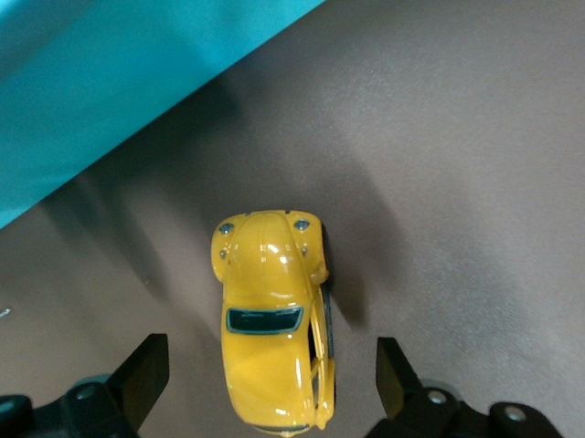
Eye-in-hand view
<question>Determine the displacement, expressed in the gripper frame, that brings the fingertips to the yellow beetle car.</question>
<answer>The move is 1 mm left, 52 mm up and 21 mm back.</answer>
